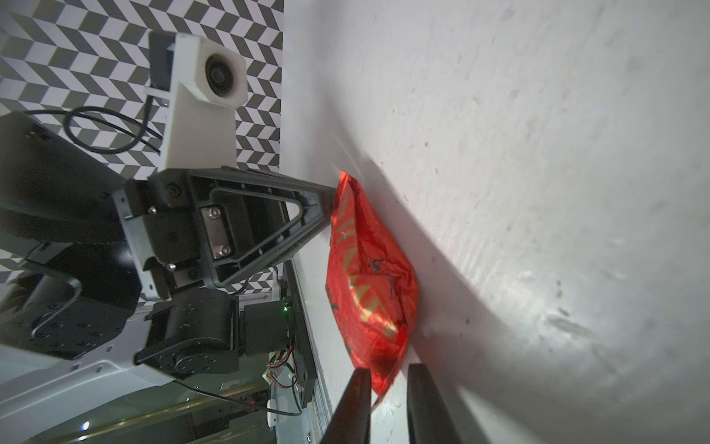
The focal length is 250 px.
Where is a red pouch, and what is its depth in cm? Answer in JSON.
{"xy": [371, 282], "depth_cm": 9.8}
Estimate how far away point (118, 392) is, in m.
0.25
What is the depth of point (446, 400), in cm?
9.1
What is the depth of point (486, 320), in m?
0.07
